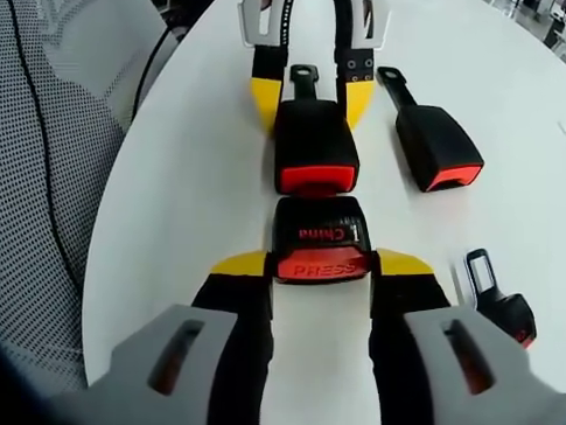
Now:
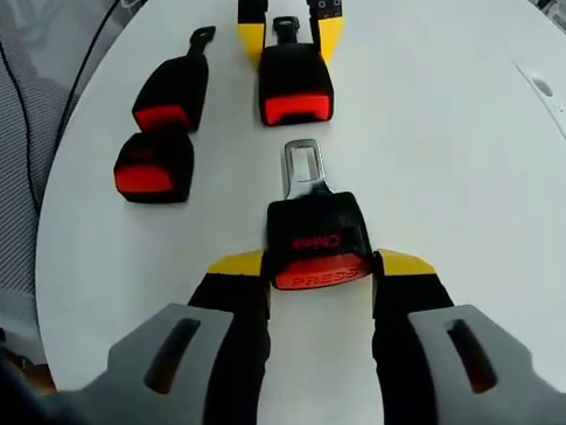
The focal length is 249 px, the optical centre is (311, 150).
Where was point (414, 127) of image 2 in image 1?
[511, 189]
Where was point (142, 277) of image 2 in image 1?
[309, 361]
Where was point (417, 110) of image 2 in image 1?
[509, 173]
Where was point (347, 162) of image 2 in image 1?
[480, 223]
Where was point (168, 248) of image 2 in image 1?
[342, 324]
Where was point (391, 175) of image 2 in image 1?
[506, 231]
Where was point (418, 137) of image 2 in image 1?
[515, 197]
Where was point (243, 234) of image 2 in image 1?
hidden
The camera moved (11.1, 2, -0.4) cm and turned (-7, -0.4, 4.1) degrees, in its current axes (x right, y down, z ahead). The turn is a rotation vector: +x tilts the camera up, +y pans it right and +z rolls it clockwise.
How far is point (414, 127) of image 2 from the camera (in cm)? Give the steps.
Match in image 1: (511, 189)
Lens distortion: too large to triangulate
Estimated depth ≈ 18.2 cm
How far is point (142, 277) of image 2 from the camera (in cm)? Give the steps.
Match in image 1: (309, 361)
Lens distortion: too large to triangulate
Estimated depth ≈ 11.2 cm
